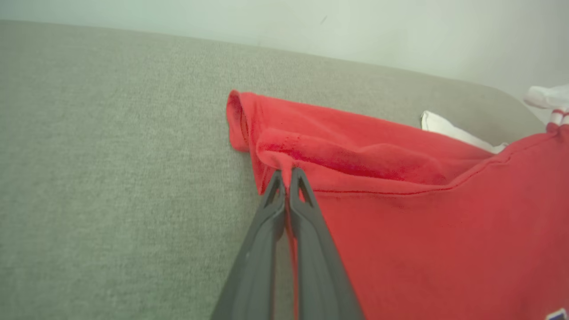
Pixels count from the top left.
The range from the camera to pixel (299, 117) is seventeen centimetres.
The z-distance from the camera to pixel (324, 187) is fourteen centimetres.
The distance between the camera and pixel (103, 68) comes out to eighteen centimetres.
